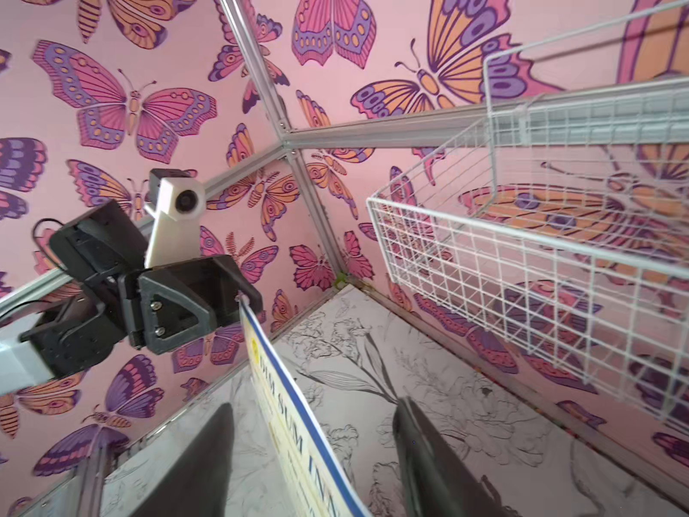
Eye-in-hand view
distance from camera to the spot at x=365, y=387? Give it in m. 0.577 m
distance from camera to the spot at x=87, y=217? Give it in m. 0.254 m
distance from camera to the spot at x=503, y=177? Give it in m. 0.347 m
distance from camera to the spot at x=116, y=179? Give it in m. 0.543 m
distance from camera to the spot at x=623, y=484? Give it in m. 0.379 m
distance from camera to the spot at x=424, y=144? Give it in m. 0.355 m
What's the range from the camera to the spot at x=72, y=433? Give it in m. 0.619 m
